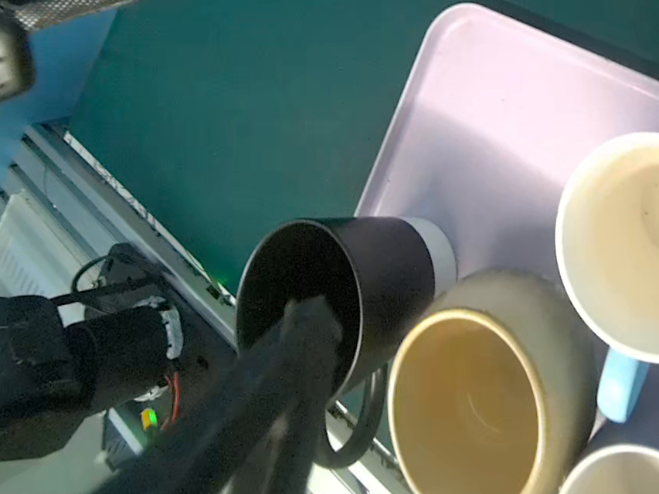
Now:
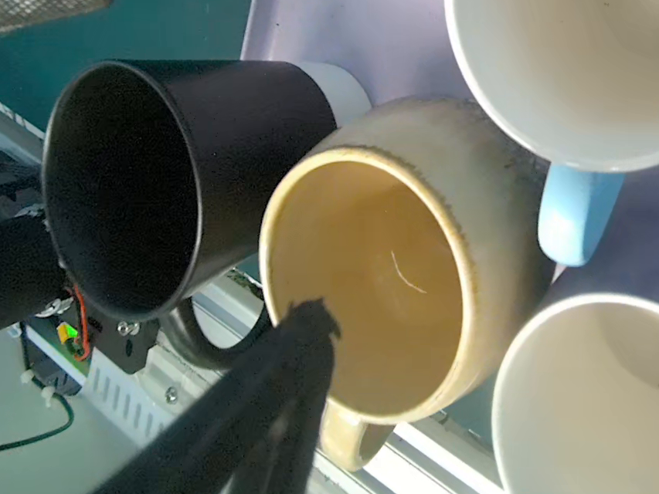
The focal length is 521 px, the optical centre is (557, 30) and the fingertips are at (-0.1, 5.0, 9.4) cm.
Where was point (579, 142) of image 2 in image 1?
[632, 334]
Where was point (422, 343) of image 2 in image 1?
[495, 467]
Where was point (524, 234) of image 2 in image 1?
[580, 391]
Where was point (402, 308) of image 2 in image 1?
[480, 435]
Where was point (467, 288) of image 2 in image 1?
[542, 427]
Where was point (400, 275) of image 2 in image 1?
[473, 411]
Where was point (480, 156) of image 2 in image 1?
[553, 325]
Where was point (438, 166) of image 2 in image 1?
[527, 331]
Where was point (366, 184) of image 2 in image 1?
[466, 335]
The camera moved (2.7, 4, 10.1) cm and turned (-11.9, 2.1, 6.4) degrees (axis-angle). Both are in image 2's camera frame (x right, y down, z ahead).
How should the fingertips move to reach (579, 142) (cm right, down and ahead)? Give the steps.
Match in image 1: (632, 334)
Lens distortion: small, but non-square pixels can throw off triangulation
Depth ≈ 13.4 cm
Right of the camera ≈ 0.5 cm
Down from the camera ≈ 2.7 cm
Offset = (right, down, depth) − fingertips = (0.5, 2.7, 13.4) − (-0.1, 5.0, 9.4) = (0.6, -2.3, 4.0) cm
Would closing now pinch that exact spot? no
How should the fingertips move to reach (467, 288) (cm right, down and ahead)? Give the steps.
Match in image 1: (542, 427)
Lens distortion: small
With the camera's turn undone = (542, 427) rotated by (11.9, -2.1, -6.4) degrees = (559, 278)
Parallax in x = 559 − 467 = 92 px
Pixels from centre = 559 − 557 = 2 px
Depth = (focal length × move right − pixels from centre × move ahead) ÷ parallax = (521 × 2.7 − 2 × 10.1) ÷ 92 = (1406.7 − 20.2) ÷ 92 = 1386.5 ÷ 92 = 15.1 cm
Right of the camera ≈ -2.6 cm
Down from the camera ≈ 7.0 cm
Offset = (right, down, depth) − fingertips = (-2.6, 7.0, 15.1) − (-0.1, 5.0, 9.4) = (-2.5, 2.0, 5.7) cm
Would closing now pinch that exact spot? no
